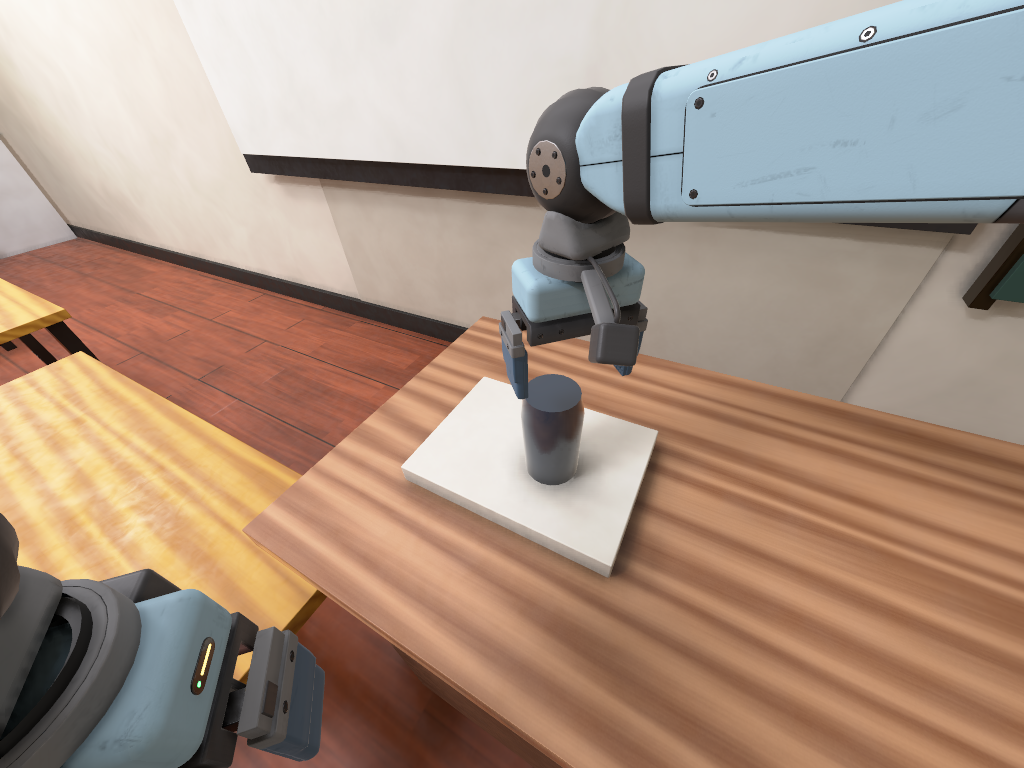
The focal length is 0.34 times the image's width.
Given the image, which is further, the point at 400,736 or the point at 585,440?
the point at 400,736

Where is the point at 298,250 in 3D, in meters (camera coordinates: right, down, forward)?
(-1.392, -0.871, 2.487)

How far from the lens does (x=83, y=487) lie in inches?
30.19

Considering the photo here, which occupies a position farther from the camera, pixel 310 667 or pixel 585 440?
pixel 585 440

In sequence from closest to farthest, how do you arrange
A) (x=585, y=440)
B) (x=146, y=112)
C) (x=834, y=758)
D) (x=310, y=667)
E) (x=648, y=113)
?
(x=648, y=113)
(x=310, y=667)
(x=834, y=758)
(x=585, y=440)
(x=146, y=112)

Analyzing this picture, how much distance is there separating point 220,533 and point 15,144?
587.3 centimetres

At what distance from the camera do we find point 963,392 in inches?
47.70

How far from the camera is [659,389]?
664mm

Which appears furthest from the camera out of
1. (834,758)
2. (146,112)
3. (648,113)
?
(146,112)

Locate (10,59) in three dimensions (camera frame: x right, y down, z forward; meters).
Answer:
(-3.705, -2.397, 2.817)

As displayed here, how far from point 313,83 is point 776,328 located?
202.3cm

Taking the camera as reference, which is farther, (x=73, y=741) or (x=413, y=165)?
(x=413, y=165)

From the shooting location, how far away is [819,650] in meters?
0.368

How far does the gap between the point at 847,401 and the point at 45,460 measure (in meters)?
2.316

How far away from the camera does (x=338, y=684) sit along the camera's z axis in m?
1.016

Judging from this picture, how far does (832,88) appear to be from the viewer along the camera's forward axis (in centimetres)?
13.0

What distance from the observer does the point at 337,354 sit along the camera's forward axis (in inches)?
87.15

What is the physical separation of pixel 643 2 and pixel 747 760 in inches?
55.60

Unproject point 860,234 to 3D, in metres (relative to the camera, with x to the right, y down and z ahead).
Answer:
(1.005, -0.431, 1.100)

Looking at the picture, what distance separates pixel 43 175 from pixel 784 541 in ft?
21.207

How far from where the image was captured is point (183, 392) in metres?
2.021

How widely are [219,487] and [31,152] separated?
5.491 m

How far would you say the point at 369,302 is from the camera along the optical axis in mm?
2430
